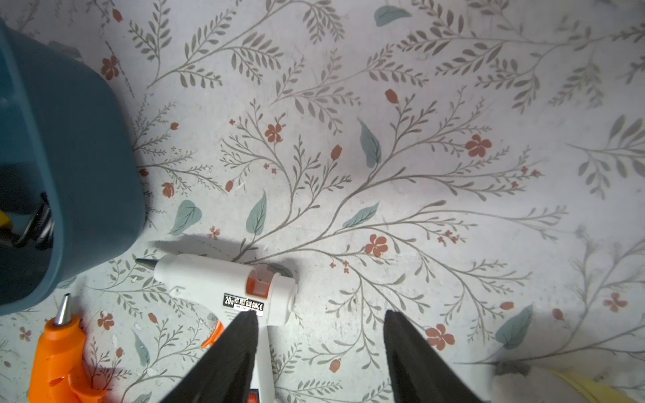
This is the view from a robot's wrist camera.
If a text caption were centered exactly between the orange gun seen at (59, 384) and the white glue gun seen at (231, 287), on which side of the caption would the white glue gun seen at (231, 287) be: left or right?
right
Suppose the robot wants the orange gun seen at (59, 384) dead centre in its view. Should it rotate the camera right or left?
left
